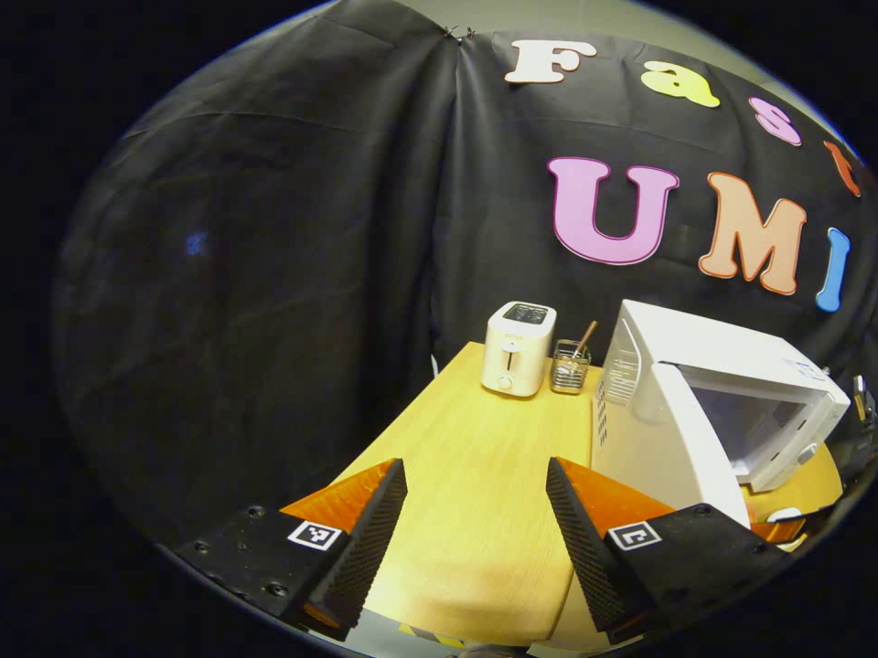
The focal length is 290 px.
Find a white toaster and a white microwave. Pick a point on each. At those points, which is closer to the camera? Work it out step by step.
White toaster: at (521, 323), depth ≈ 56.5 cm
White microwave: at (668, 426), depth ≈ 18.9 cm
Compare the depths: 18.9 < 56.5
Answer: white microwave
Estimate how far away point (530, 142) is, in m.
0.60
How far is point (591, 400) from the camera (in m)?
0.60
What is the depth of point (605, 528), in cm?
7.1
